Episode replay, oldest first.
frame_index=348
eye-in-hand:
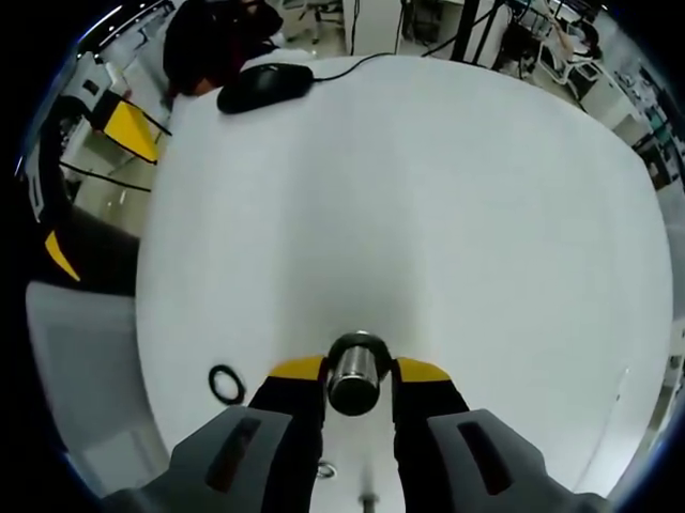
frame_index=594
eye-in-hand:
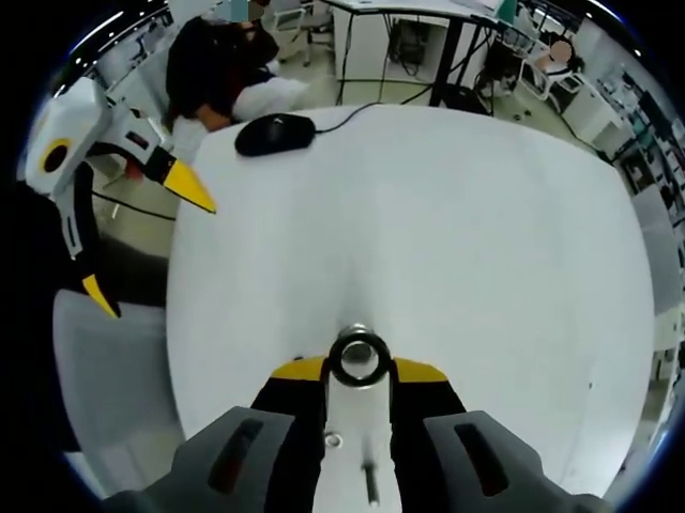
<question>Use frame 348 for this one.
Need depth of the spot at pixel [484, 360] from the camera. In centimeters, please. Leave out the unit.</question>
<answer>13</answer>
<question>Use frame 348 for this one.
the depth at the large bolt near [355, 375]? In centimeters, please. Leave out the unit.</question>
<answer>7</answer>
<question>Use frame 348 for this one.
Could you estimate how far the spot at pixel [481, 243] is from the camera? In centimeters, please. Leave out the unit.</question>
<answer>15</answer>
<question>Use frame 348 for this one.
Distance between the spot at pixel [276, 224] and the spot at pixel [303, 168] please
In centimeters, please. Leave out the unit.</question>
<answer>5</answer>
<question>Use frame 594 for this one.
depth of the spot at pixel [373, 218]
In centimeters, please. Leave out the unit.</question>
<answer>23</answer>
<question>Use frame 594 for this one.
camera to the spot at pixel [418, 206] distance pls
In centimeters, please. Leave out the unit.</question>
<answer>24</answer>
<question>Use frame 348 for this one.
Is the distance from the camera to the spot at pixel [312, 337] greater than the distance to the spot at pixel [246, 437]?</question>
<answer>Yes.</answer>
